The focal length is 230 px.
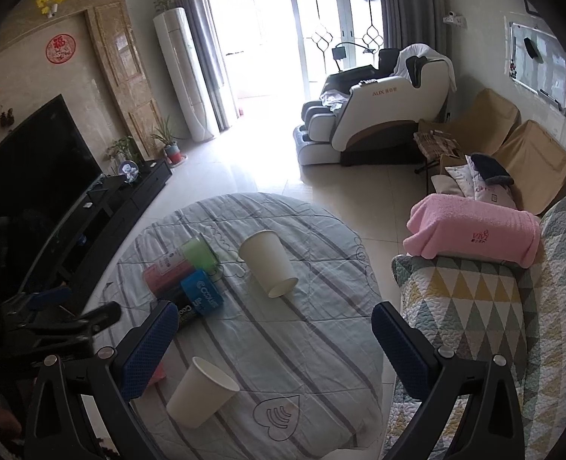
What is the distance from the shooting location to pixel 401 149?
5.329 feet

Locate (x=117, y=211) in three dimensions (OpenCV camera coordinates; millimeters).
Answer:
(-1251, -155, 1433)

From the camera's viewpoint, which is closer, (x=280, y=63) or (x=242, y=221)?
(x=242, y=221)

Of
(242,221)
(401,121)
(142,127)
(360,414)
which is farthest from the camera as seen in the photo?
(142,127)

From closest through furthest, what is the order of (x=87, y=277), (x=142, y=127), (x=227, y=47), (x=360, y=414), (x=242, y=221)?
1. (x=360, y=414)
2. (x=242, y=221)
3. (x=87, y=277)
4. (x=142, y=127)
5. (x=227, y=47)

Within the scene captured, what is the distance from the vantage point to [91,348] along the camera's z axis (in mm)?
90

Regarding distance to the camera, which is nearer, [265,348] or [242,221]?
[265,348]

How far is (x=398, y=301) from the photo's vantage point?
0.985 m

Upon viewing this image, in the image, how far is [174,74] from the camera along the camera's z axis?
1.885 metres

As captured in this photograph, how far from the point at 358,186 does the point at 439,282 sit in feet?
3.495

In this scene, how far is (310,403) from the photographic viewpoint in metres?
0.234

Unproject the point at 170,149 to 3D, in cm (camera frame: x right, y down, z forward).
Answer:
(-116.3, -84.7, 211.8)

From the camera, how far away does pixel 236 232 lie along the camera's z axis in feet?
1.484

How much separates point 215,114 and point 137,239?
8.305ft

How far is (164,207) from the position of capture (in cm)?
172.3

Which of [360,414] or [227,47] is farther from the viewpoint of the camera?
[227,47]

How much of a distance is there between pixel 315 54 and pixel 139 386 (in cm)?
284.6

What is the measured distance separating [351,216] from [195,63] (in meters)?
2.239

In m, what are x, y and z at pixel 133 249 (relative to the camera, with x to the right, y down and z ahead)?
(-0.347, 0.044, 0.459)

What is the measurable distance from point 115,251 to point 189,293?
1.603 m

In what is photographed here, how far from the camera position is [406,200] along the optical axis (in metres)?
1.442

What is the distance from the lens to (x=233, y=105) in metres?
2.675

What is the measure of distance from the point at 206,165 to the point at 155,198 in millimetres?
571
